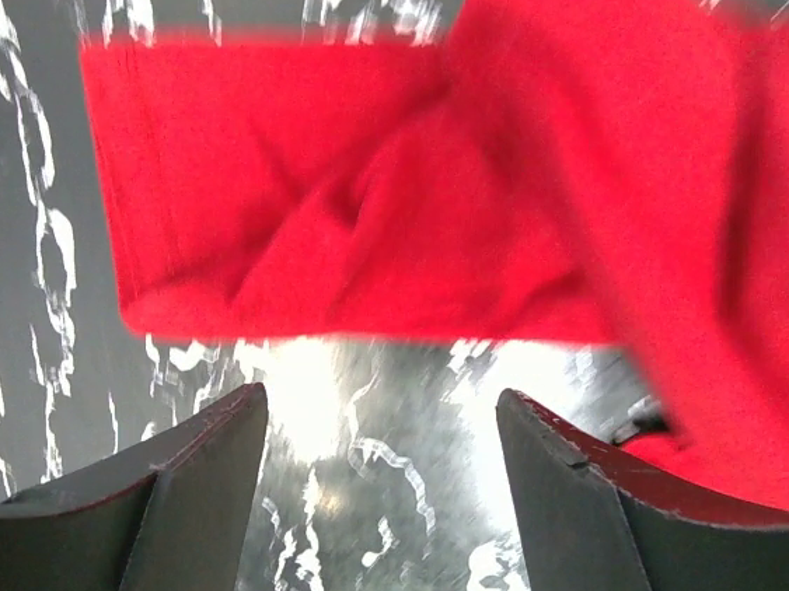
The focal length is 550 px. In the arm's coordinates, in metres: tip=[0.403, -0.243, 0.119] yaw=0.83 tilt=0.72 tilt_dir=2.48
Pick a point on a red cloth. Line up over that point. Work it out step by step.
Red cloth: pixel (593, 168)
Where the gripper would land: (398, 344)
Error right in the image ≈ 0.059 m
Error up in the image ≈ 0.066 m
Image right, in the arm's axes = (cos(yaw), sin(yaw)) = (cos(0.83), sin(0.83)) = (0.675, 0.738)
Image up, in the arm's axes = (-sin(yaw), cos(yaw)) = (-0.738, 0.675)
Move = error right · image right + error up · image up = 0.059 · (0.675, 0.738) + 0.066 · (-0.738, 0.675) = (-0.009, 0.088) m
Target = tip + move = (0.403, -0.243) + (-0.009, 0.088) = (0.394, -0.155) m
Distance to move = √((-0.009)² + 0.088²) = 0.088 m
Lined up to begin with (within 0.02 m)? 0.088 ≥ 0.02, so no
